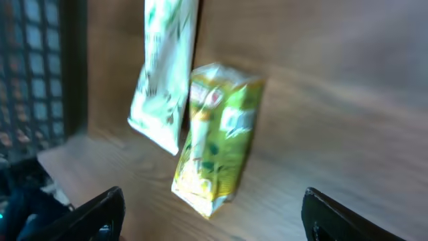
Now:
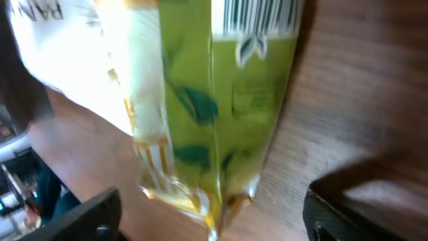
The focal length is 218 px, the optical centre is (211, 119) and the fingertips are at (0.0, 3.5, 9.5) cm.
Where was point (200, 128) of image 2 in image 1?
[213, 156]
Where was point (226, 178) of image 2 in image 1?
[218, 176]
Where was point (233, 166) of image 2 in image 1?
[221, 172]
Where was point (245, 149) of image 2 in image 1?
[226, 166]
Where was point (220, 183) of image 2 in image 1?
[216, 178]
